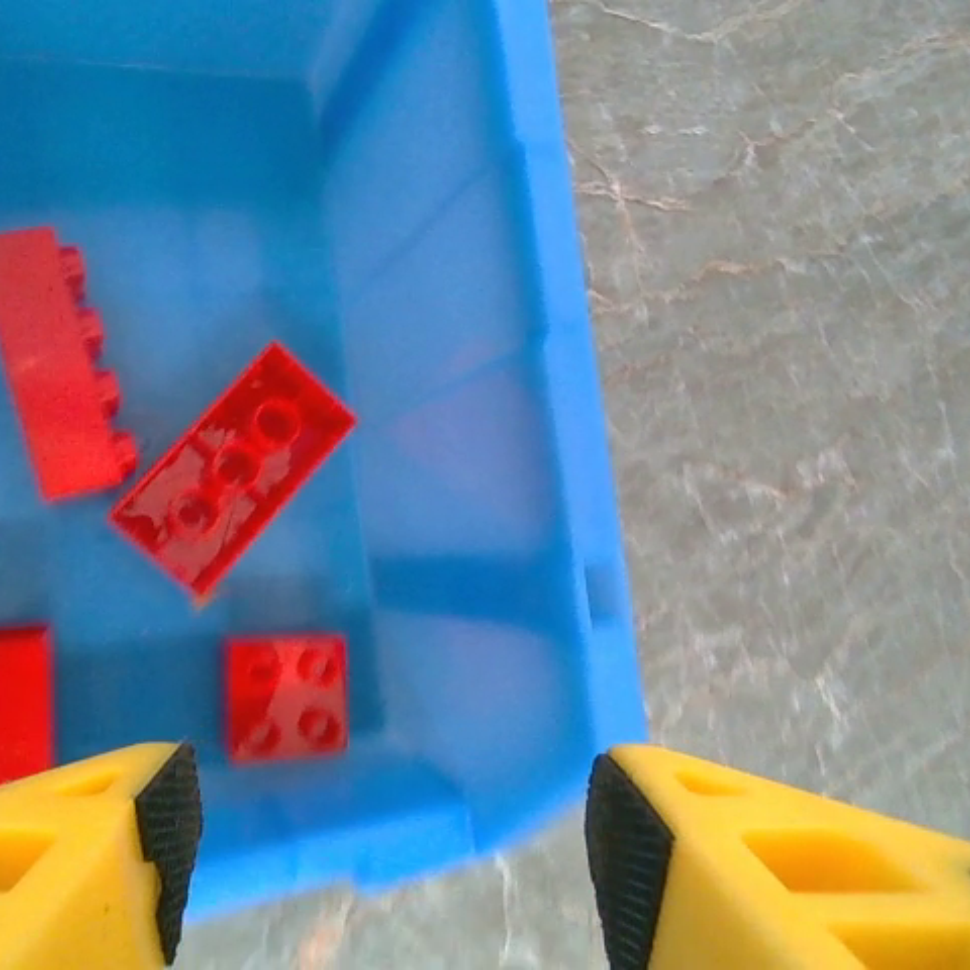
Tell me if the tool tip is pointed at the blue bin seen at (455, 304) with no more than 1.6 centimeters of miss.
No.
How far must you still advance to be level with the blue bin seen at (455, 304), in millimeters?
105 millimeters.
